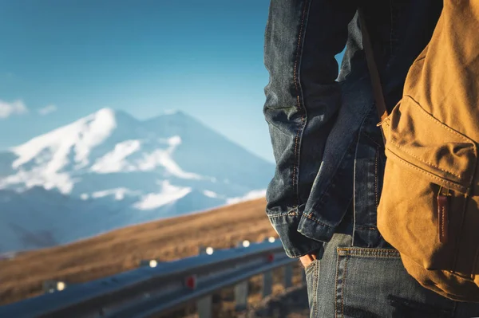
Is the zipper pull near (443, 213) nearer to the point the photo was taken from than the backpack strap near (373, 69)?
[A] Yes
[B] No

A

Give me the range from the camera to the jacket cuff near (293, 236).
[A] 0.1 meters
[B] 0.3 meters
[C] 0.6 meters
[D] 1.4 meters

D

How far from the camera would you say the surface at (398, 36) is?
[A] 0.9 meters
[B] 1.3 meters
[C] 0.5 meters
[D] 2.1 meters

B

the depth at the surface at (359, 58)?
[A] 1.4 meters
[B] 2.9 meters
[C] 0.7 meters

A

camera to the surface at (372, 125) distance pls
[A] 2.6 meters
[B] 1.3 meters

B

the depth at the surface at (369, 104)?
[A] 5.1 meters
[B] 2.1 meters
[C] 3.3 meters
[D] 1.3 meters

D

